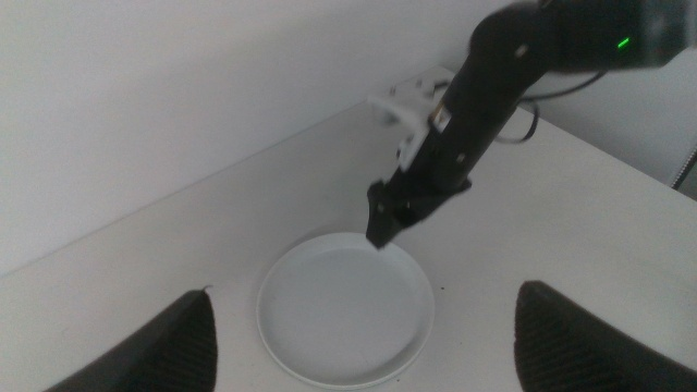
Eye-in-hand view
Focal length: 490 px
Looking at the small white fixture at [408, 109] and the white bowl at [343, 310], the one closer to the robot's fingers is the small white fixture.
